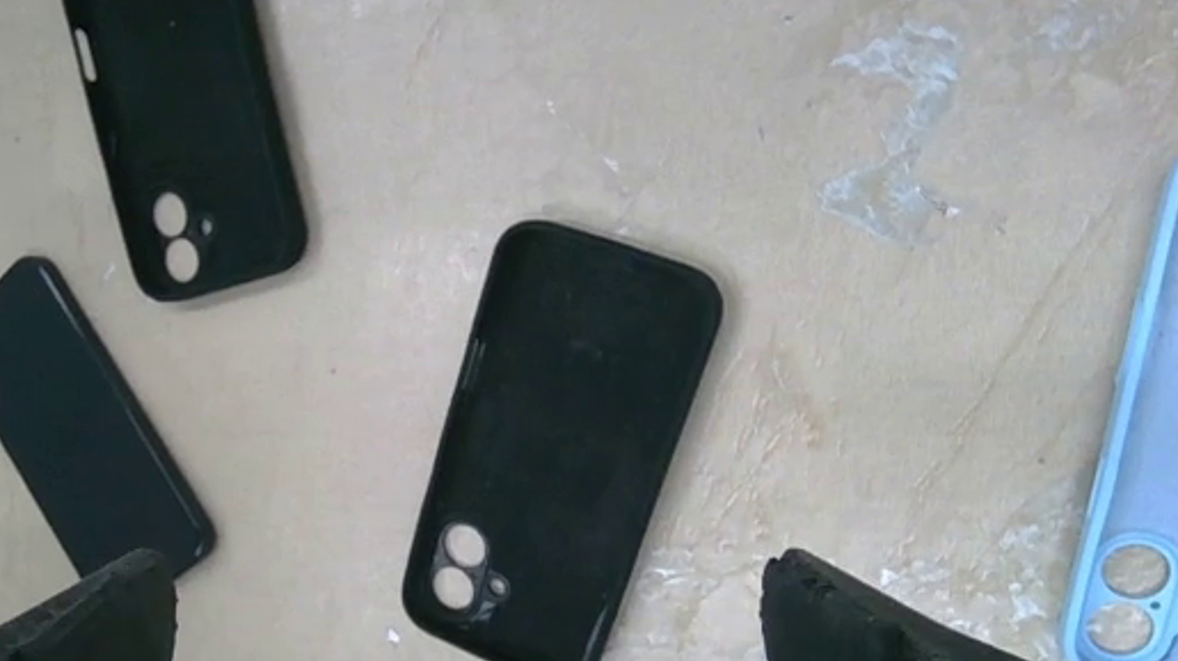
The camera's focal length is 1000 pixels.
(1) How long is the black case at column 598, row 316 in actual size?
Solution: about 153 millimetres
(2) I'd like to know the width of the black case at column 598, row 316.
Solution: about 77 millimetres
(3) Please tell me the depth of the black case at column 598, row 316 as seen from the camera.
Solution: about 319 millimetres
